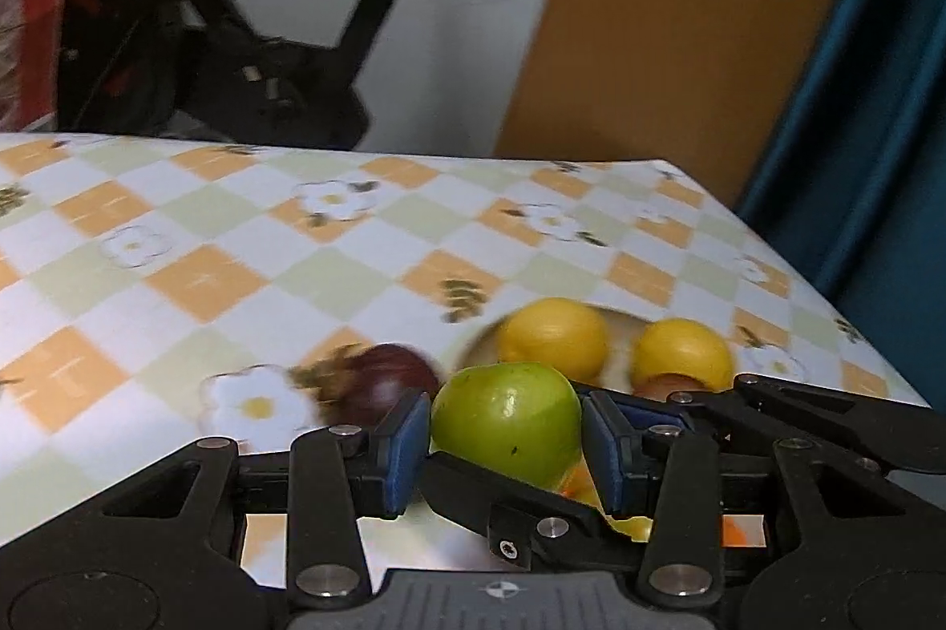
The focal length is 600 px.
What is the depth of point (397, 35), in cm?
123.1
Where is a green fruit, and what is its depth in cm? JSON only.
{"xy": [513, 420], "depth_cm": 13.8}
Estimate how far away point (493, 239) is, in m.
0.46
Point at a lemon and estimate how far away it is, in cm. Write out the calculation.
Position in the image: (562, 333)
Edges: (503, 322), (607, 349)
Span in the image = √((607 − 503)² + (349 − 322)²) = 107 px
Physical span ≈ 5.6 cm
Distance = focal length × physical span / span in the image = 600 × 5.6 / 107 = 31.4 cm
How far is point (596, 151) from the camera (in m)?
0.72
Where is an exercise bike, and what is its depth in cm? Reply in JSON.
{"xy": [156, 36], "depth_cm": 94.3}
